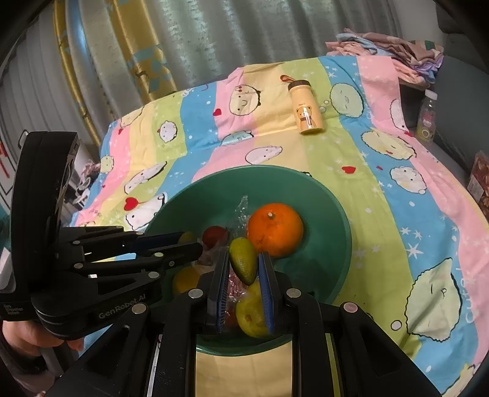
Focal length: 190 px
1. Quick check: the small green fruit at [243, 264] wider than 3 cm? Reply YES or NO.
NO.
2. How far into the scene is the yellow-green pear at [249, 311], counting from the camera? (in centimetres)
13.5 cm.
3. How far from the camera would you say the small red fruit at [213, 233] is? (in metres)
0.240 m.
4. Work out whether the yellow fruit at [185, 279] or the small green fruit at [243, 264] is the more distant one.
The yellow fruit.
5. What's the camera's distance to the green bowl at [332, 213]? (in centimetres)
16.2 cm.
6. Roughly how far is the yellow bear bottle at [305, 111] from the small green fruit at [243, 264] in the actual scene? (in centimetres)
42.0 cm.
